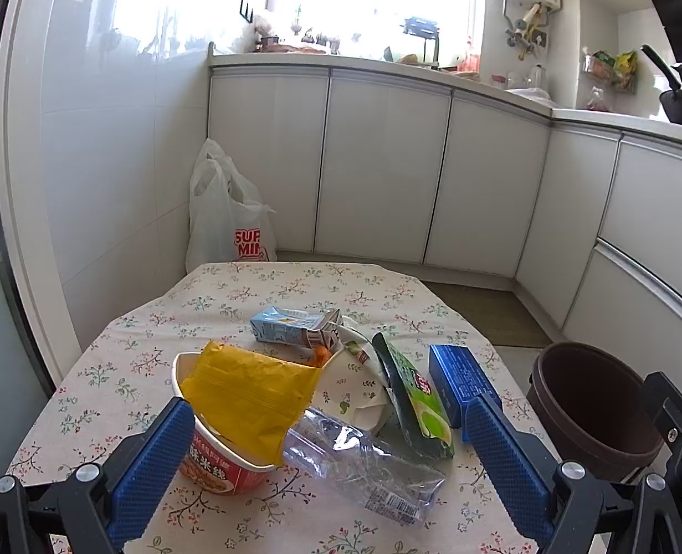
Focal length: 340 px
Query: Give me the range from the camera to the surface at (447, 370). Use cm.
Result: 38 centimeters.
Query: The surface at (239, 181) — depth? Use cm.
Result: 100 centimeters.
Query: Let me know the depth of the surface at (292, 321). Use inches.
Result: 17 inches.
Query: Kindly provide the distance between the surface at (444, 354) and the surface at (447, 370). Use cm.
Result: 3 centimeters.
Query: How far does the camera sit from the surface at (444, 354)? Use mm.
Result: 406 millimeters.
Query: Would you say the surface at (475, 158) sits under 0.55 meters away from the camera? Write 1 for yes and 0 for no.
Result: 0
